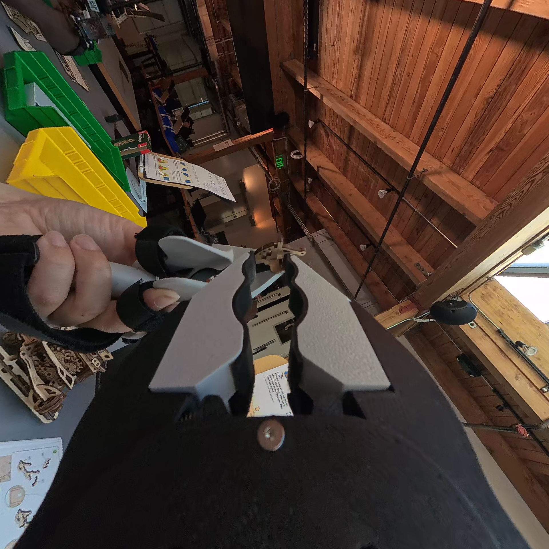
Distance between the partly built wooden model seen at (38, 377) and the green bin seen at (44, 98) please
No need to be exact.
Around 74 centimeters
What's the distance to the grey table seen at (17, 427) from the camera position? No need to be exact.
Around 29 centimeters
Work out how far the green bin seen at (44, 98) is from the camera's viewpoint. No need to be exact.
Around 61 centimeters
